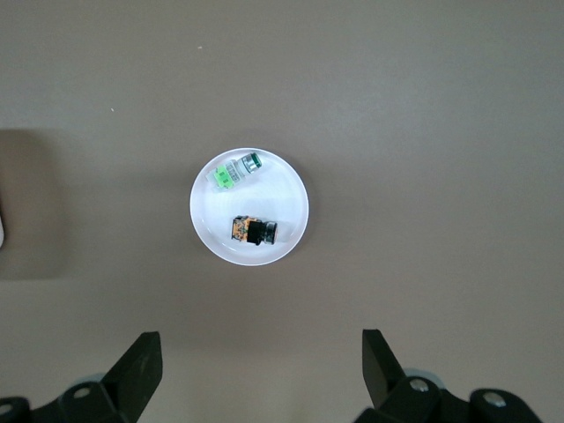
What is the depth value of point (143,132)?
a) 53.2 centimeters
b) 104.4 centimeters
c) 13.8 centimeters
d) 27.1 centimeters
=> a
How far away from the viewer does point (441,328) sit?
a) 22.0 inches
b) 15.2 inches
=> a
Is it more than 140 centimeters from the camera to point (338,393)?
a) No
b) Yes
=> a
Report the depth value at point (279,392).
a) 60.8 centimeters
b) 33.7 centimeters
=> a
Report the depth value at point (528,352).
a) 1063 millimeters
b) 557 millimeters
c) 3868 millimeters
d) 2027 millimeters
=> b
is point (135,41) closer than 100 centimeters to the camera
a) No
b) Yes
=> b
